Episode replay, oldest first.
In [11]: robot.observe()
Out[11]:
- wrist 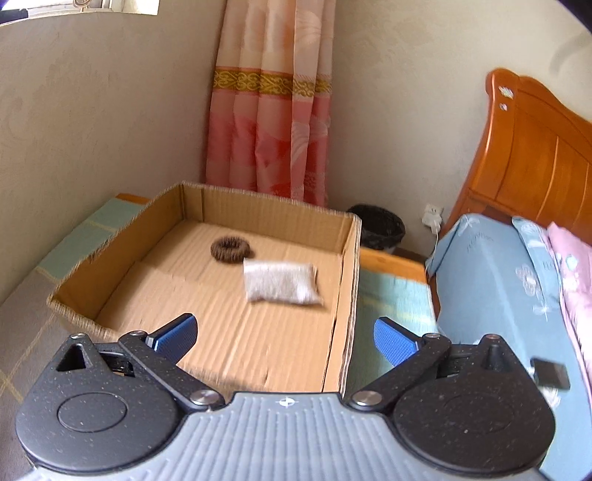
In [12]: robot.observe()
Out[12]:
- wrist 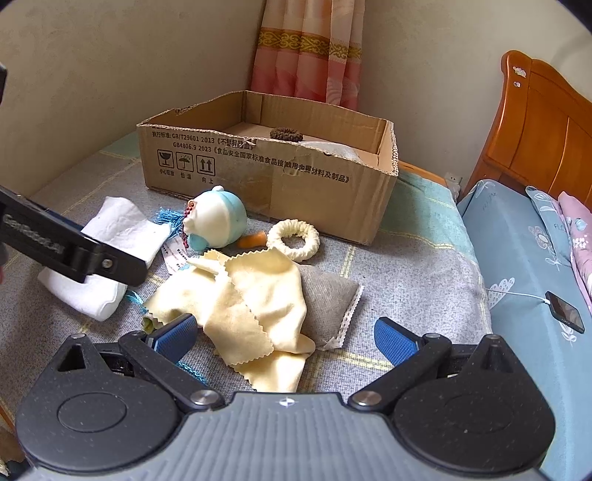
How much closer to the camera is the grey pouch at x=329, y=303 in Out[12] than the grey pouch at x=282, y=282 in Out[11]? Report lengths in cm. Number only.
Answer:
11.2
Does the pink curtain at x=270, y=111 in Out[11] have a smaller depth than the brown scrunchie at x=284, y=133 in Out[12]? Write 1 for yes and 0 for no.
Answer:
0
